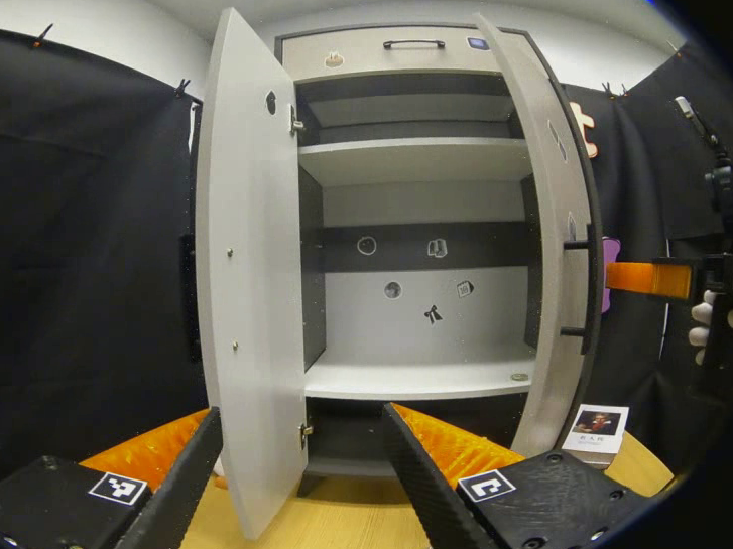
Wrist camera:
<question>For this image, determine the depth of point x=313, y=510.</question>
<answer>Maybe 0.462 m.</answer>
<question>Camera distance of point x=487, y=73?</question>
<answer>0.427 m, roughly.</answer>
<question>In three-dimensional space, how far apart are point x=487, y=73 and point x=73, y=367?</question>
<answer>1.216 m</answer>
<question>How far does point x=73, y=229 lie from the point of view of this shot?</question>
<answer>Its depth is about 0.570 m.</answer>
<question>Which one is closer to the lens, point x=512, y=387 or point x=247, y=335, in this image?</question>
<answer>Pretty sure it's point x=247, y=335.</answer>
